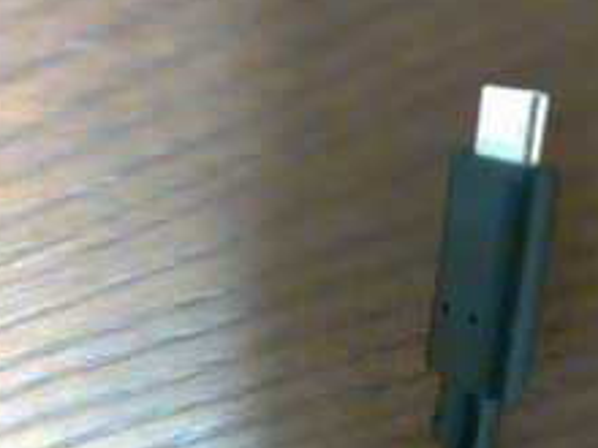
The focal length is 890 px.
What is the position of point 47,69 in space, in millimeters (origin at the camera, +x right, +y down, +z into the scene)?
(-28, -18, 106)

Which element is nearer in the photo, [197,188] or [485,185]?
[485,185]

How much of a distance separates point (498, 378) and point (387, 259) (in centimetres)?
2.1

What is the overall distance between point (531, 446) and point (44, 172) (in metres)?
0.064

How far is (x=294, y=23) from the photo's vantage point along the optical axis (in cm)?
9.7

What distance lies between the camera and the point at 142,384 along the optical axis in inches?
4.22

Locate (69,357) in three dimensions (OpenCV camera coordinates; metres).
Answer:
(-0.027, 0.016, 0.109)

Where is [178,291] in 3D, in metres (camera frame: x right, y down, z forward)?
(-0.013, 0.008, 0.104)

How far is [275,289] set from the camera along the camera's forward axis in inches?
3.98

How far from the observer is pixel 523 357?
0.083 m

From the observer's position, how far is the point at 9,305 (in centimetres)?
11.1

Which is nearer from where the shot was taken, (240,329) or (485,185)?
(485,185)

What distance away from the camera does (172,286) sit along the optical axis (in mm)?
105

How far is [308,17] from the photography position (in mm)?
97

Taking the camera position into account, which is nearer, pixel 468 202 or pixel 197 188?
pixel 468 202

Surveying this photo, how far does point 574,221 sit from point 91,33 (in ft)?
0.189

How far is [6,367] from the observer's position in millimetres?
112

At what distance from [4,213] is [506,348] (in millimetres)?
62

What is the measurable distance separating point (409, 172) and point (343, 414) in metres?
0.029

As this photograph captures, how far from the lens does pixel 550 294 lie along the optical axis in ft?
0.304

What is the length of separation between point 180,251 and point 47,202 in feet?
0.056
